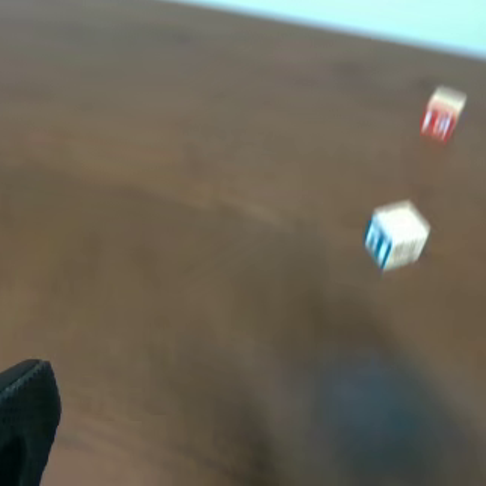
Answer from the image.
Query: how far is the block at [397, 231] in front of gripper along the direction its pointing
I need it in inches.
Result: 8.7 in ahead.
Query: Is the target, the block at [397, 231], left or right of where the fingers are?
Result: Right.
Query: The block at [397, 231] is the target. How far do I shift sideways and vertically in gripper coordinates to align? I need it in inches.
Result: It's 3.2 in right and 3.3 in down.
